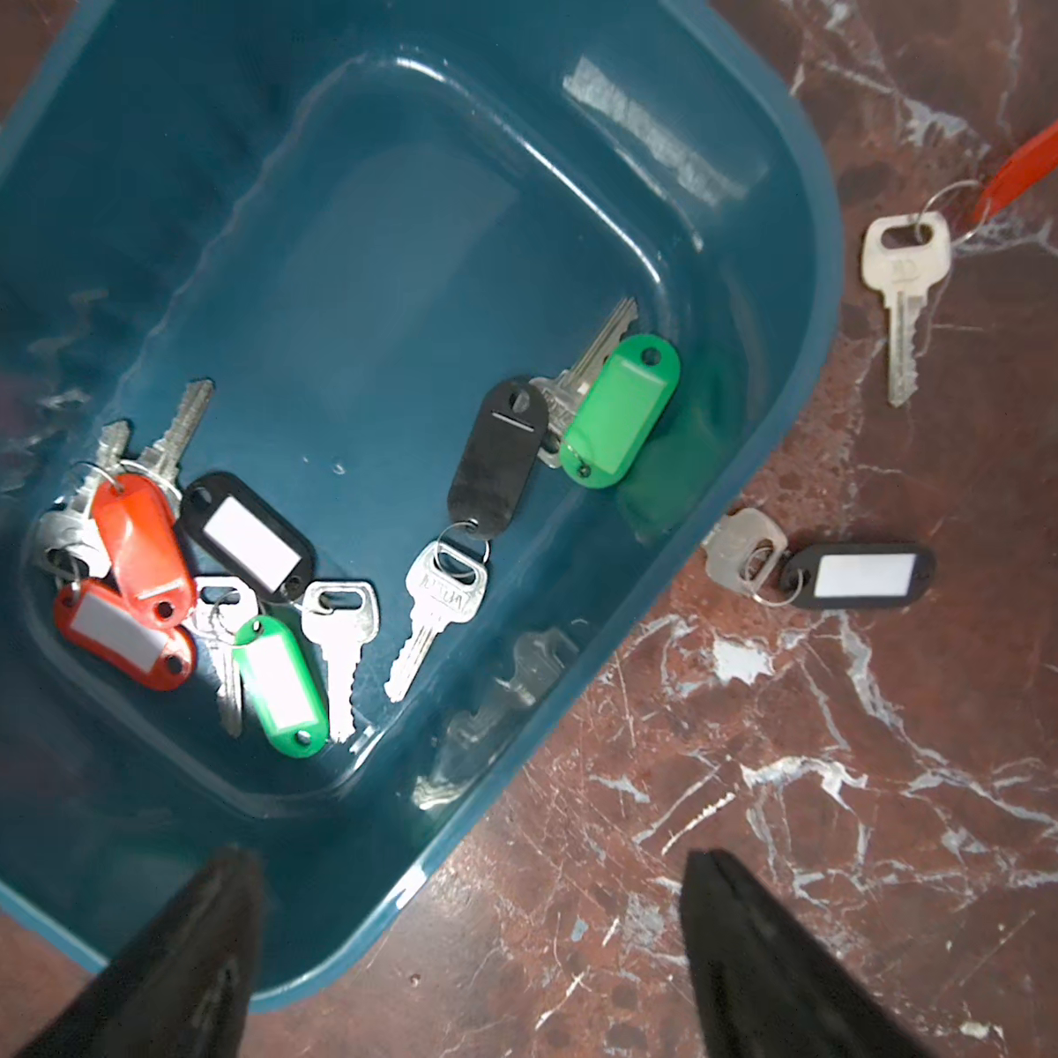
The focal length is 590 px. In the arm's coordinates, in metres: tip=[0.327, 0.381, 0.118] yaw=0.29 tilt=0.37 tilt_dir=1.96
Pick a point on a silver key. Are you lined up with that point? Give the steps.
Silver key: pixel (444, 597)
Going straight down, the gripper lands at: (479, 738)
Error right in the picture: about -0.013 m
Error up in the picture: about 0.022 m
Picture right, in the arm's axes = (cos(yaw), sin(yaw)) = (cos(0.29), sin(0.29)) = (0.958, 0.286)
Picture up, in the arm's axes = (-sin(yaw), cos(yaw)) = (-0.286, 0.958)
Move = error right * picture right + error up * picture up = -0.013 * (0.958, 0.286) + 0.022 * (-0.286, 0.958) = (-0.019, 0.017) m
Goal = tip + move = (0.327, 0.381) + (-0.019, 0.017) = (0.308, 0.398) m
Distance to move = sqrt((-0.019)^2 + 0.017^2) = 0.025 m
Lined up (within 0.02 m)? 0.025 >= 0.02, so no
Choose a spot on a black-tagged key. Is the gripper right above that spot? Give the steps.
Black-tagged key: pixel (502, 443)
Going straight down, the gripper lands at: (479, 738)
Error right in the picture: about 0.005 m
Error up in the picture: about 0.068 m
Picture right, in the arm's axes = (cos(yaw), sin(yaw)) = (cos(0.29), sin(0.29)) = (0.958, 0.286)
Picture up, in the arm's axes = (-sin(yaw), cos(yaw)) = (-0.286, 0.958)
Move = error right * picture right + error up * picture up = 0.005 * (0.958, 0.286) + 0.068 * (-0.286, 0.958) = (-0.015, 0.067) m
Goal = tip + move = (0.327, 0.381) + (-0.015, 0.067) = (0.312, 0.448) m
Distance to move = sqrt((-0.015)^2 + 0.067^2) = 0.069 m
Lined up (within 0.02 m)? 0.069 >= 0.02, so no
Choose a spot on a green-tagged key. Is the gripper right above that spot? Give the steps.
Green-tagged key: pixel (632, 391)
Going straight down, the gripper lands at: (479, 738)
Error right in the picture: about 0.045 m
Error up in the picture: about 0.083 m
Picture right, in the arm's axes = (cos(yaw), sin(yaw)) = (cos(0.29), sin(0.29)) = (0.958, 0.286)
Picture up, in the arm's axes = (-sin(yaw), cos(yaw)) = (-0.286, 0.958)
Move = error right * picture right + error up * picture up = 0.045 * (0.958, 0.286) + 0.083 * (-0.286, 0.958) = (0.019, 0.092) m
Goal = tip + move = (0.327, 0.381) + (0.019, 0.092) = (0.346, 0.473) m
Distance to move = sqrt(0.019^2 + 0.092^2) = 0.094 m
Lined up (within 0.02 m)? 0.094 >= 0.02, so no
